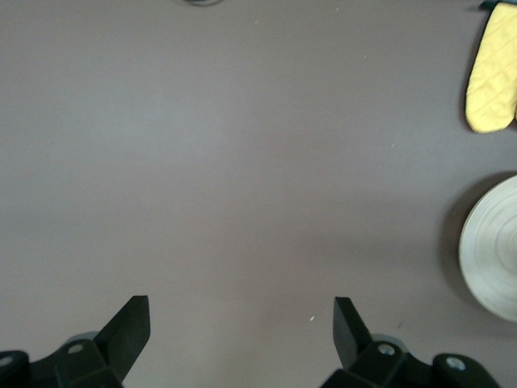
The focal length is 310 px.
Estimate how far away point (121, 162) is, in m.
0.635
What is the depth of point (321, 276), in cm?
65.4
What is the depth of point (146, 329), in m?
0.150
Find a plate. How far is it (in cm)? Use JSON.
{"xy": [489, 234], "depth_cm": 61.9}
